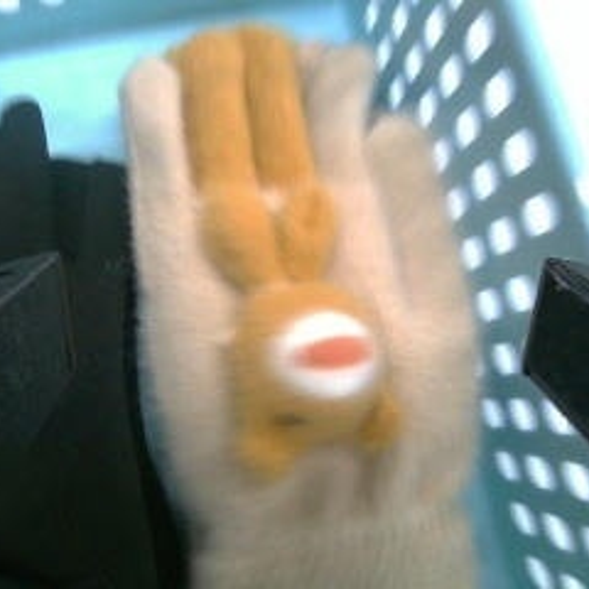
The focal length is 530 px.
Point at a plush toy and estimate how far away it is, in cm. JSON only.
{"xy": [312, 398], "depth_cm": 12.7}
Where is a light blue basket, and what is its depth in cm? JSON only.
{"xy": [565, 533], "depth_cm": 13.4}
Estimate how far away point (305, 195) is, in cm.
14.5
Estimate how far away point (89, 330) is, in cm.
15.2
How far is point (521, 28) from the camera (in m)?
0.12
